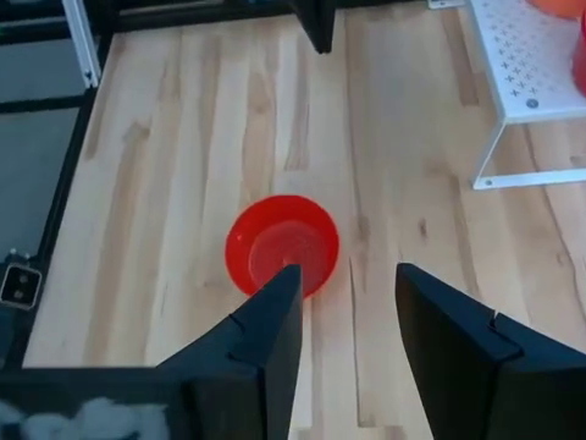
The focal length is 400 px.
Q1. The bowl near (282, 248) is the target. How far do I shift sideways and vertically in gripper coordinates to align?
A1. 0.05 m to the left and 0.14 m down.

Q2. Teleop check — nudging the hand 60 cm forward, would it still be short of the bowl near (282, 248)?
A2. No.

